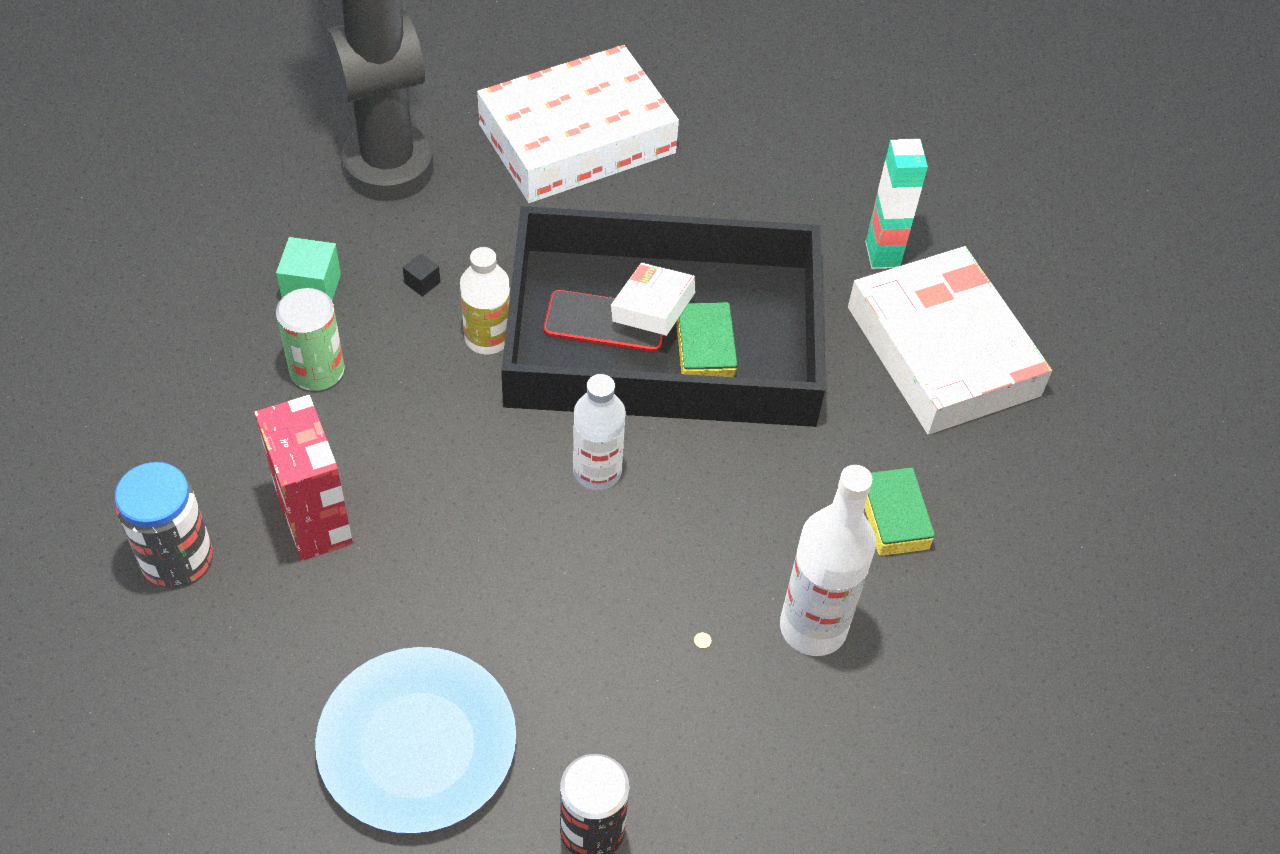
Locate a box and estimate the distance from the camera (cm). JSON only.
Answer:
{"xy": [305, 477], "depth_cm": 165.3}

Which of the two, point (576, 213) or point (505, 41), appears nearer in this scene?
point (576, 213)

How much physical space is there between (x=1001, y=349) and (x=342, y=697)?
88.3cm

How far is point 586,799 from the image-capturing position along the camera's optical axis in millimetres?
1502

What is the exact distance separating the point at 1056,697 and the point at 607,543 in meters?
0.52

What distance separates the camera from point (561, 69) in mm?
2157

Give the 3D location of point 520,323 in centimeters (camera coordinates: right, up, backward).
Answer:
(-14.9, 12.9, -196.8)

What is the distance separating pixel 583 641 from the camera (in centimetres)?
173.3

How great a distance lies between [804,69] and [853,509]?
3.120 ft

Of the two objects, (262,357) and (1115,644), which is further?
(262,357)

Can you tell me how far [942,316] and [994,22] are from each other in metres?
0.63

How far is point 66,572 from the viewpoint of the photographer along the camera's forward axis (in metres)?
1.75

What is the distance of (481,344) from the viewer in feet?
6.36

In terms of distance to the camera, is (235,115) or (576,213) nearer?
(576,213)

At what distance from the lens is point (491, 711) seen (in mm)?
1665

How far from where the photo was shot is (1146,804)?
1655 millimetres

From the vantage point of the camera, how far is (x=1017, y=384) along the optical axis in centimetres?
190.2

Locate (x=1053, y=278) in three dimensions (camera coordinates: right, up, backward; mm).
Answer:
(541, 194, -2066)
